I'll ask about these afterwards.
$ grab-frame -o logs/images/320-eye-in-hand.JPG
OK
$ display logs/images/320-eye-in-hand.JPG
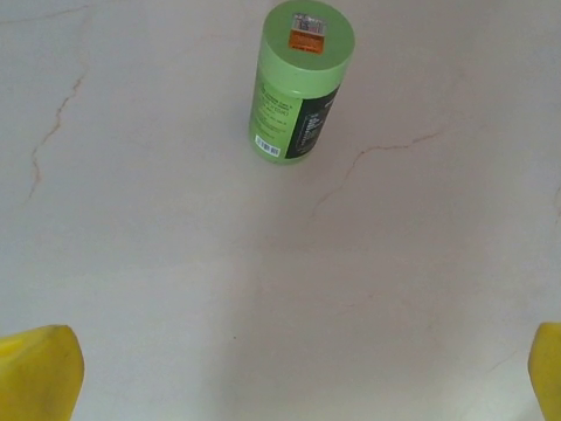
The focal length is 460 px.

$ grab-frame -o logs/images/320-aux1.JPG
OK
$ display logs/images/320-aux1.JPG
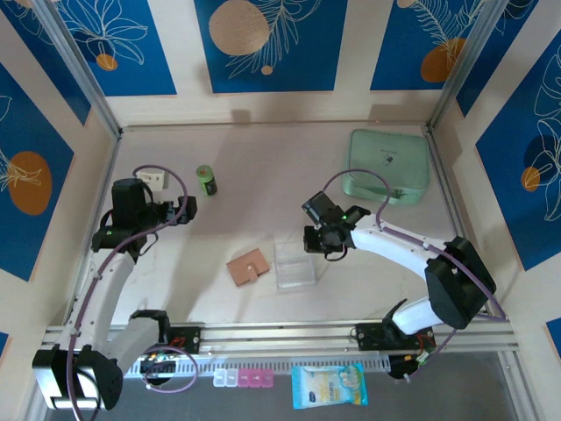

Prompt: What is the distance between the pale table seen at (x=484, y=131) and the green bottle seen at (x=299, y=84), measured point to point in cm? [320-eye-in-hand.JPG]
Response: 19.3 centimetres

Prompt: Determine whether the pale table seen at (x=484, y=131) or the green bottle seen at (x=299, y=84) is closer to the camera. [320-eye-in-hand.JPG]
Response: the green bottle

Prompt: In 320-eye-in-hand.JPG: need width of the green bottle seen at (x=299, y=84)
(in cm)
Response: 4.5 centimetres

